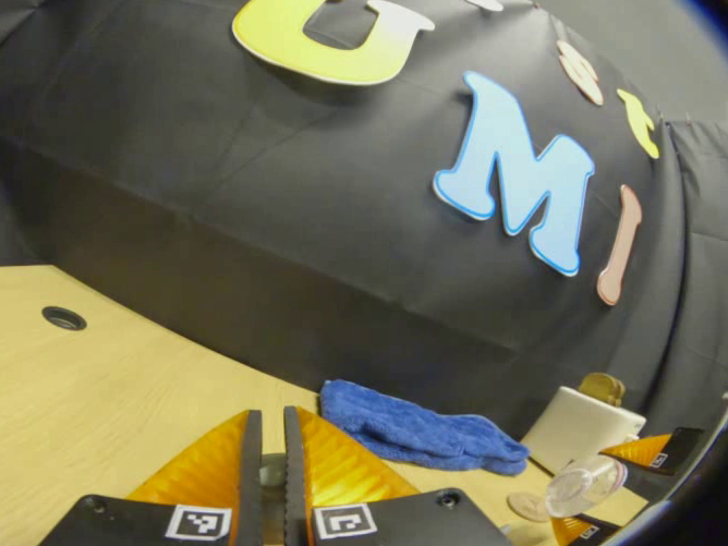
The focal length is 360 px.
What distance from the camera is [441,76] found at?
0.546 meters

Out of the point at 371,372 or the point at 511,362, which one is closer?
the point at 371,372

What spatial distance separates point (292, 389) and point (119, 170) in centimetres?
44.2

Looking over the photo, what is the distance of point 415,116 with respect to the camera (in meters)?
0.520

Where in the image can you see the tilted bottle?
(585,484)

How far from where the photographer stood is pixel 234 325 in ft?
1.522

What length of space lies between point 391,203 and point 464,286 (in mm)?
189

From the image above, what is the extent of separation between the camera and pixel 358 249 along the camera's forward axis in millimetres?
495

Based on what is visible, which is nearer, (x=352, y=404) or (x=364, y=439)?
(x=364, y=439)

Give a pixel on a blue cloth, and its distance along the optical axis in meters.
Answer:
[420, 429], 0.418 meters

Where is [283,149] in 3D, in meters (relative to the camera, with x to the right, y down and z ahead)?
(-0.107, -0.200, 0.460)

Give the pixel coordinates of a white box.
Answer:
(578, 424)

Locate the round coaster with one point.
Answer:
(526, 507)

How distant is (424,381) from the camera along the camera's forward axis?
1.800ft

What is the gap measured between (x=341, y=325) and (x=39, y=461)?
425 millimetres

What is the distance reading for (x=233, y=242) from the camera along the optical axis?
449 mm

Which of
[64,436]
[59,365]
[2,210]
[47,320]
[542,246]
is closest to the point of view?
[64,436]

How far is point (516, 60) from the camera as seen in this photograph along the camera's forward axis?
618mm

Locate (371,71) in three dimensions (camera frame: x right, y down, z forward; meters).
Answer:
(0.035, -0.373, 0.492)

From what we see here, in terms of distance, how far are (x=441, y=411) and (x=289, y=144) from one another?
0.555 metres

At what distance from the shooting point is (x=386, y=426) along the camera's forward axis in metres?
0.374
